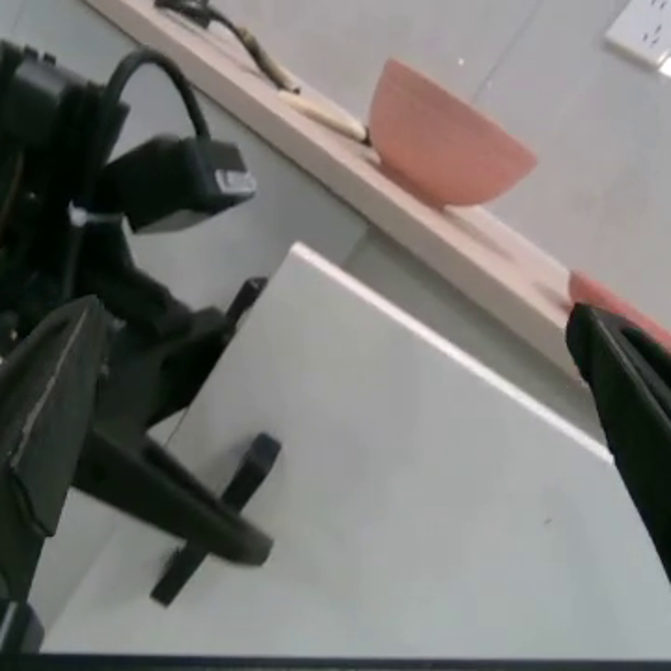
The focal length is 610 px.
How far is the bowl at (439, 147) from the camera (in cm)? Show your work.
Actual size ≈ 12.4 cm
Opposite edges: (371, 103), (505, 190)
Size in pixels = √((505 − 371)² + (190 − 103)²) = 160 px
Distance = focal length × actual size / size in pixels = 610 × 12.4 / 160 = 47.3 cm
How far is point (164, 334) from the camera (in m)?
0.256
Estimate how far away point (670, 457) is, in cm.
8.8
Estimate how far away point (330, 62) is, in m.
1.004
